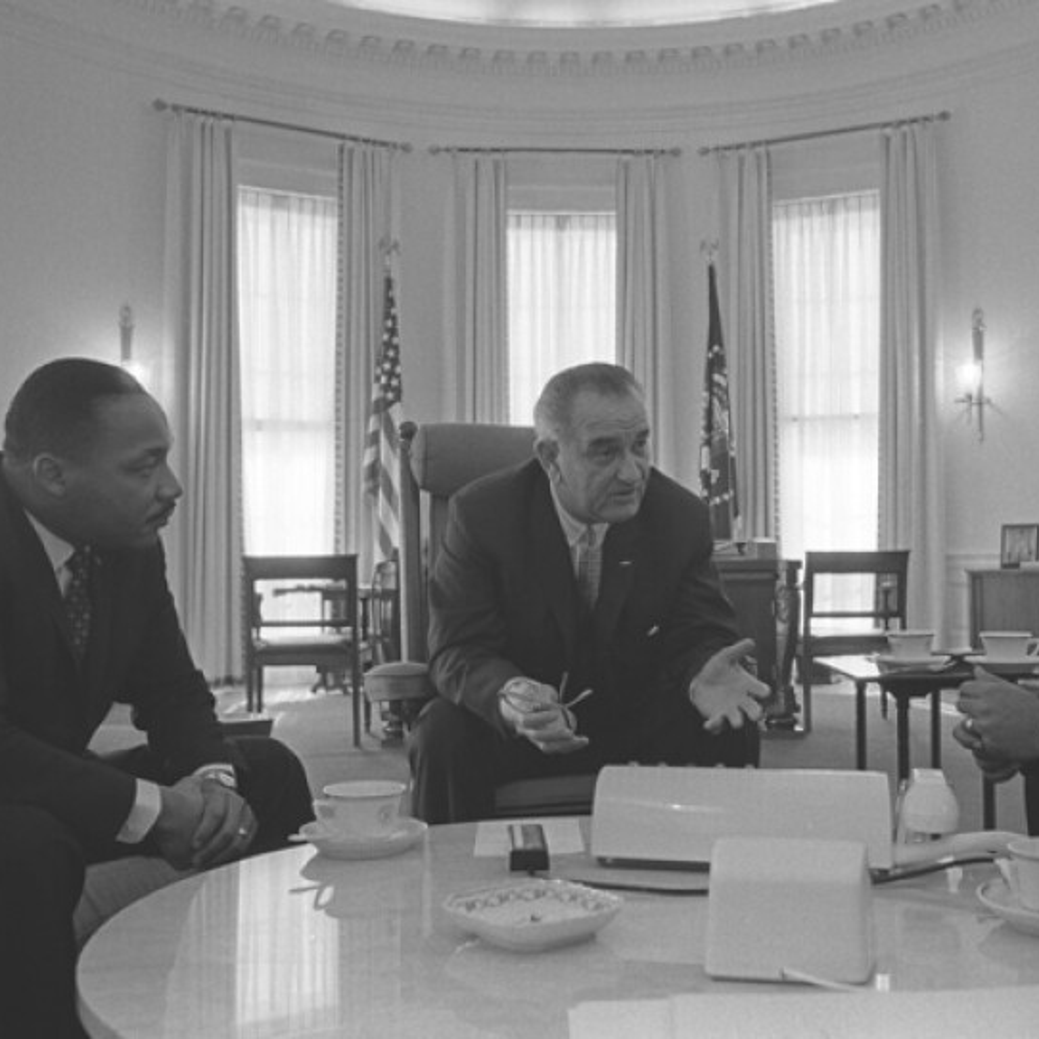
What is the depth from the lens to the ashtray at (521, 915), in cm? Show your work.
Opposite edges: (444, 913), (619, 913)
Actual span across the view ~ 18.5 cm
Span in pixels = 619 - 444 = 175 px
Focal length ~ 1290 px
Distance = focal length * actual span / span in pixels = 1290 * 18.5 / 175 = 136.4 cm
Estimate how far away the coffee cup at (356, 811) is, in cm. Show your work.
Opposite edges: (315, 808), (405, 808)
Actual span across the view ~ 12.3 cm
Span in pixels = 405 - 315 = 90 px
Distance = focal length * actual span / span in pixels = 1290 * 12.3 / 90 = 176.3 cm
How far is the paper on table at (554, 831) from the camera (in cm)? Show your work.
Opposite edges: (474, 840), (585, 836)
Actual span across the view ~ 15.9 cm
Span in pixels = sqrt((585 - 474)**2 + (840 - 836)**2) = 111 px
Distance = focal length * actual span / span in pixels = 1290 * 15.9 / 111 = 184.8 cm
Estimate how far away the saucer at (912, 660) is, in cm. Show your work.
Opposite edges: (874, 661), (951, 662)
Actual span across the view ~ 21.1 cm
Span in pixels = sqrt((951 - 874)**2 + (662 - 661)**2) = 77 px
Distance = focal length * actual span / span in pixels = 1290 * 21.1 / 77 = 353.5 cm
